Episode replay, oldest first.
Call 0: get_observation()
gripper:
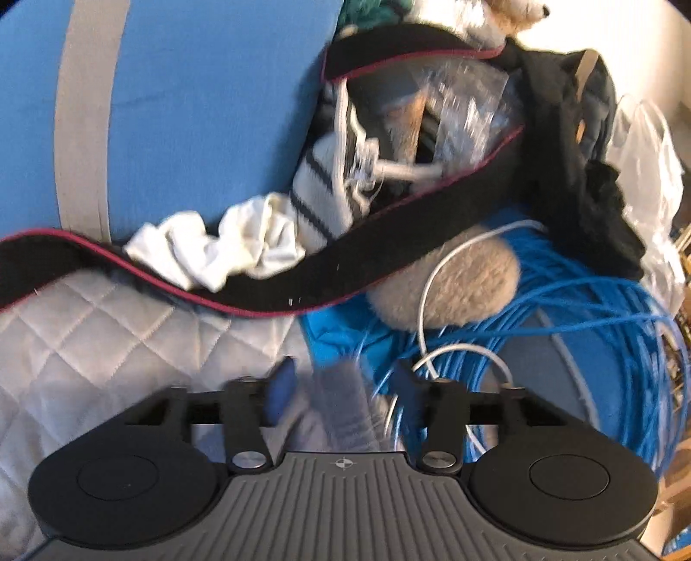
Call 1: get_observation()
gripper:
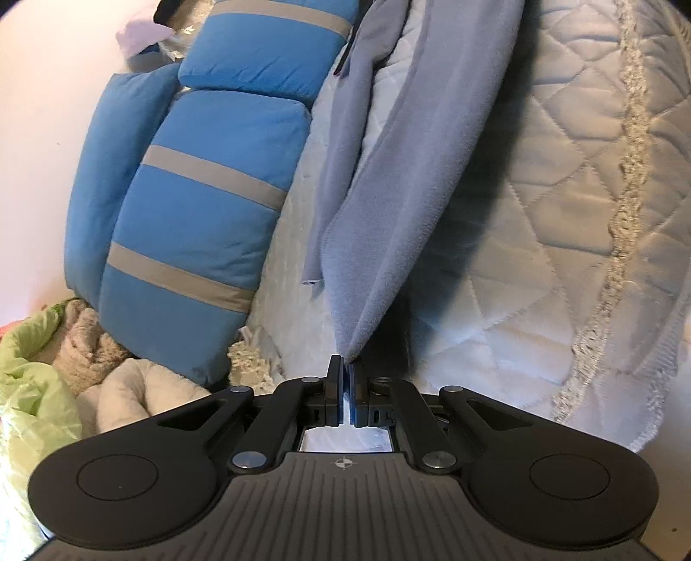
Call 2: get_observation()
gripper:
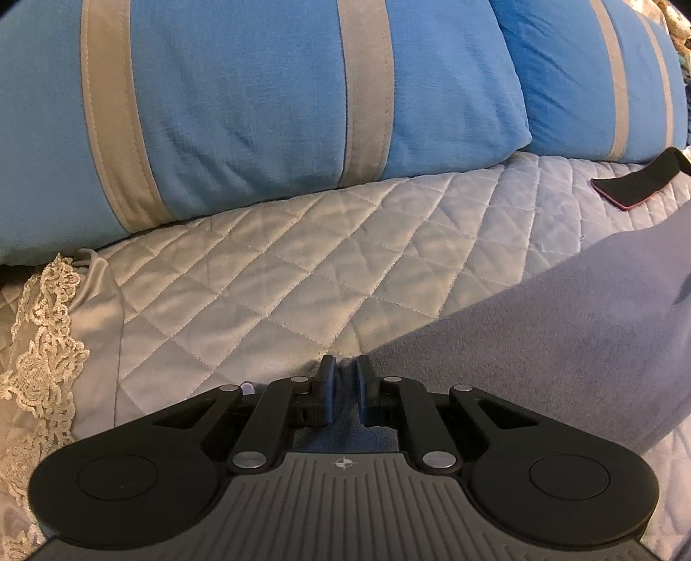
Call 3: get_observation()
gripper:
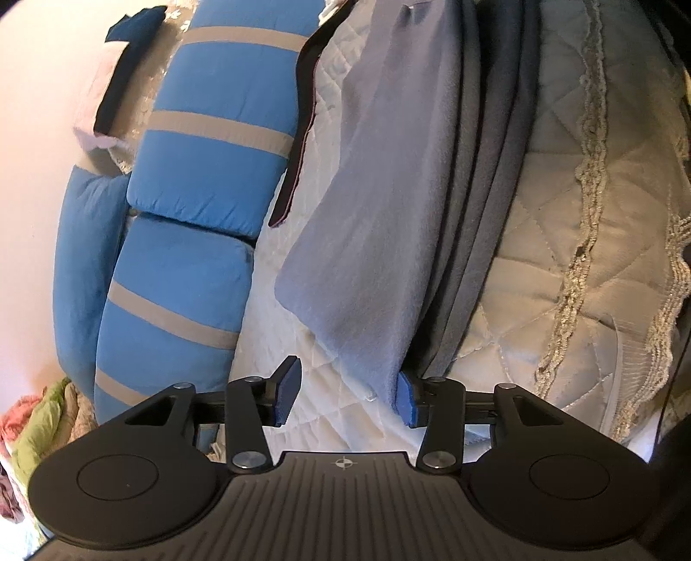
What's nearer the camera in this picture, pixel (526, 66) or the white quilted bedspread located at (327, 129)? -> pixel (526, 66)
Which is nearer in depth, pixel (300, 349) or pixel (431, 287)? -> pixel (431, 287)
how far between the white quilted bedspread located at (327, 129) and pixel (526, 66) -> 13.8 inches
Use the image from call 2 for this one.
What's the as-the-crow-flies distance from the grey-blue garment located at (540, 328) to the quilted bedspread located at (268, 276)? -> 6.8 inches
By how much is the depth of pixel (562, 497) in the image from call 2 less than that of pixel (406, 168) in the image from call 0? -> 7.4 inches
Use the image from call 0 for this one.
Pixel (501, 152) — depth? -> 8.4 inches
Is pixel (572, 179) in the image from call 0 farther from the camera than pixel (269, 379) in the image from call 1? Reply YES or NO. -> NO
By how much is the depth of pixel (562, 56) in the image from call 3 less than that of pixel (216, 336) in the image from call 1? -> 17.6 inches
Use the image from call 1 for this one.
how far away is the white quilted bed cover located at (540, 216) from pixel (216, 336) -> 21.5 inches
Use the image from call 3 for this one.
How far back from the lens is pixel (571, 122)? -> 4.5 inches
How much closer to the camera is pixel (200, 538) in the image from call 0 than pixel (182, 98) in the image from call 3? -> 18.3 inches
